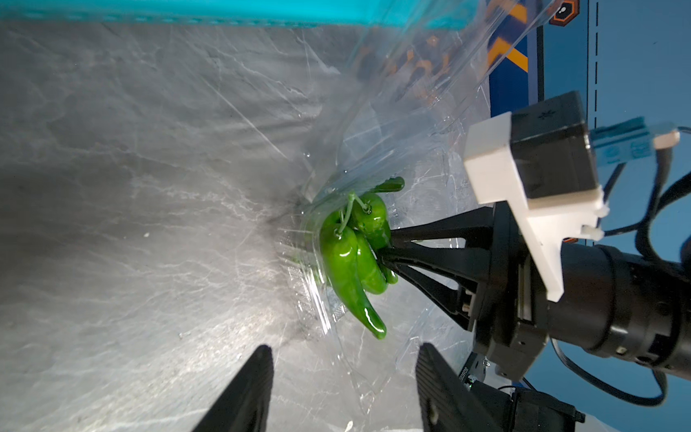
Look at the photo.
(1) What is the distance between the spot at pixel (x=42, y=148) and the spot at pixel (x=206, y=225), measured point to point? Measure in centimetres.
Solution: approx. 6.8 cm
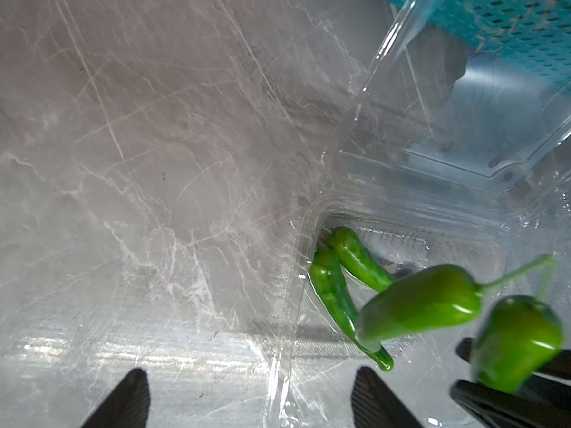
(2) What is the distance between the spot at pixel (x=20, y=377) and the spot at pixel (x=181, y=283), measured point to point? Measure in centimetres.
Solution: approx. 9.5 cm
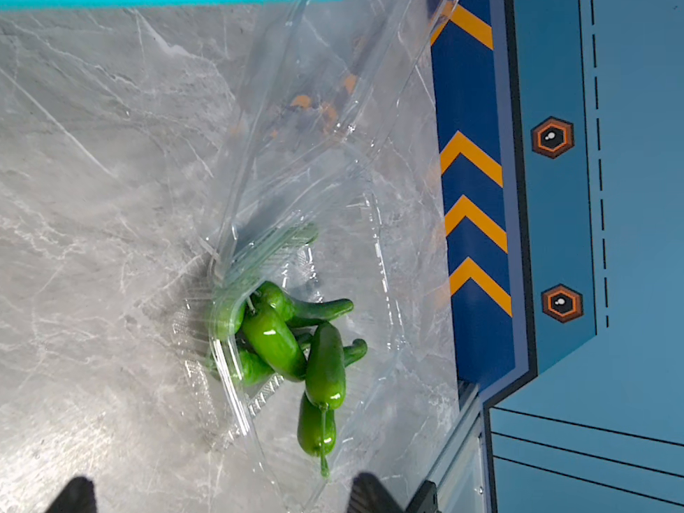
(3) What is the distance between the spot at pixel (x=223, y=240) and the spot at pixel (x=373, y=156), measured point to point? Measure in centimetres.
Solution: approx. 21.9 cm
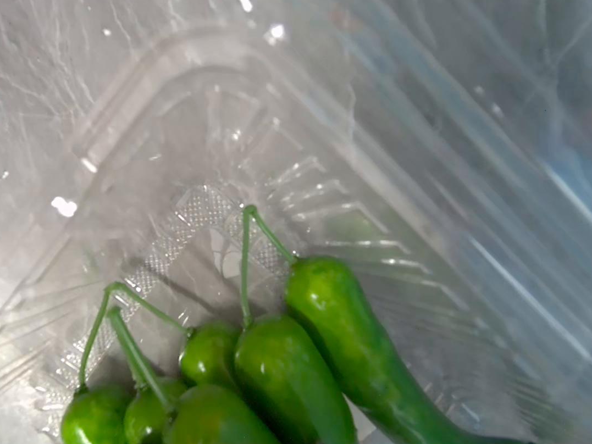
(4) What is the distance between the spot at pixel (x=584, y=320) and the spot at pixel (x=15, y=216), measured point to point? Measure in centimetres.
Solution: approx. 20.8 cm
